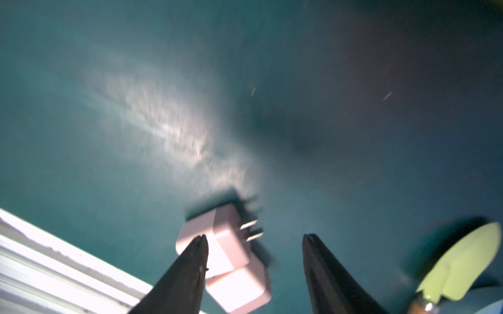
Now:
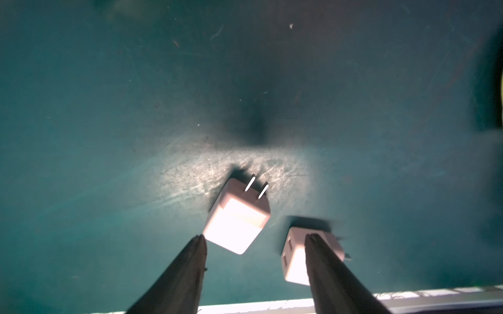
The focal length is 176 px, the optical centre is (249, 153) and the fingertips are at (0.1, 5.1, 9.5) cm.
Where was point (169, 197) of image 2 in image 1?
[159, 125]
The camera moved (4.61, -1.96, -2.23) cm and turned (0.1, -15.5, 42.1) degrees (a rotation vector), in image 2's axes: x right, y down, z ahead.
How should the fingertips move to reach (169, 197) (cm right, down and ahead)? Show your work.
Same point in image 1: (159, 125)
Lens distortion: small
Without the rotation = (159, 125) rotated by (-0.1, 15.5, -42.1) degrees = (213, 173)
Parallax in x = 213 - 169 = 44 px
Pixels from centre = 213 - 249 = -36 px
Depth = (focal length * move right - pixels from centre * move ahead) / parallax = (176 * 4.61 - (-36) * (-2.23)) / 44 = (811.36 - 80.28) / 44 = 731.08 / 44 = 16.6 cm
Right of the camera ≈ -7.6 cm
Down from the camera ≈ 3.8 cm
From the fingertips = (right, down, depth) - fingertips = (-7.6, 3.8, 16.6) - (0.1, 5.1, 9.5) = (-7.7, -1.3, 7.1) cm
Between the fingers? no
